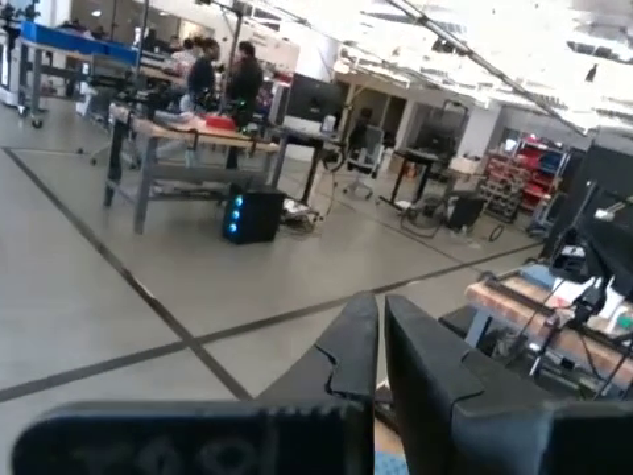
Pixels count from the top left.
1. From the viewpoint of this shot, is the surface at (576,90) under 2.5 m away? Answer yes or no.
no
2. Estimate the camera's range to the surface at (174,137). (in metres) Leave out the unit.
3.16
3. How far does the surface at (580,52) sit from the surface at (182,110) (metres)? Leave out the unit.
4.70
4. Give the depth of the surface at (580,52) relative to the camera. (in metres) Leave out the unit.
4.98
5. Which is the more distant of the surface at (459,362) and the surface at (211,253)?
surface at (211,253)
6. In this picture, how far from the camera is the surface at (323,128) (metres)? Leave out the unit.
4.61
